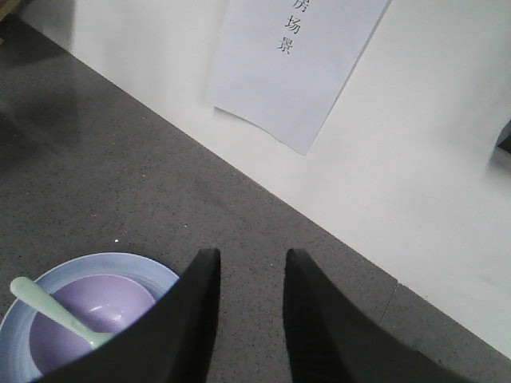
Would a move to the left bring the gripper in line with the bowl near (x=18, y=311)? yes
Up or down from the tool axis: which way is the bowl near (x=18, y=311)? down
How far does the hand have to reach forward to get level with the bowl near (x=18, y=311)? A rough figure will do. 26 cm
